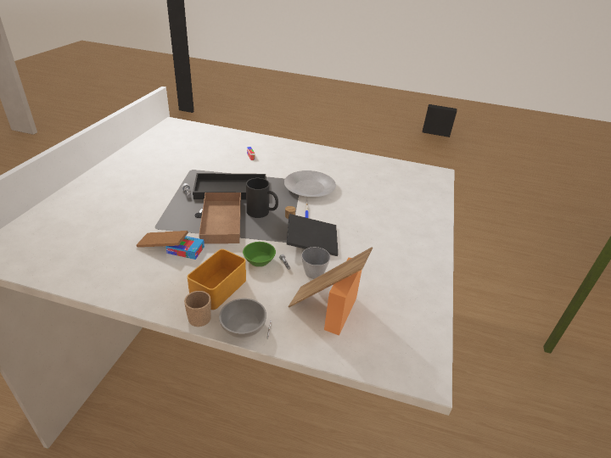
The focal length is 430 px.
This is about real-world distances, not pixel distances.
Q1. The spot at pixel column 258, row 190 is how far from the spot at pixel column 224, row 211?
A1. 0.15 m

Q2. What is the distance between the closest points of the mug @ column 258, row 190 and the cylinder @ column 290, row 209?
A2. 0.03 m

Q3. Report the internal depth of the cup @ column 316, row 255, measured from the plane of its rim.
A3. 0.06 m

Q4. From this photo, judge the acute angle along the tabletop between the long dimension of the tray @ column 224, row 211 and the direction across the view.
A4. 84°

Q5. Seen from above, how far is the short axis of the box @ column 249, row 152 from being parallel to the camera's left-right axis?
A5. 23°

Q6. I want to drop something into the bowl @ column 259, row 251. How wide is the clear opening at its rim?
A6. 0.08 m

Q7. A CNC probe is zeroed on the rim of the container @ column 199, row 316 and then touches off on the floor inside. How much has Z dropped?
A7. 0.05 m

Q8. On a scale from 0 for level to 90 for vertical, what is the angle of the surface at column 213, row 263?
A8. 90°

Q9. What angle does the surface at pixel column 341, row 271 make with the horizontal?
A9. 50°

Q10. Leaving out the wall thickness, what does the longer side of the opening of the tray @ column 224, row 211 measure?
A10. 0.23 m

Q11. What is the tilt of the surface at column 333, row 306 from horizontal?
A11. 90°

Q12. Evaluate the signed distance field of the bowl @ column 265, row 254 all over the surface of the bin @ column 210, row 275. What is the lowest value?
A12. 0.03 m

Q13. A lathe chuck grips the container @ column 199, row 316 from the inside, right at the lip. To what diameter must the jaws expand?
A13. 0.05 m

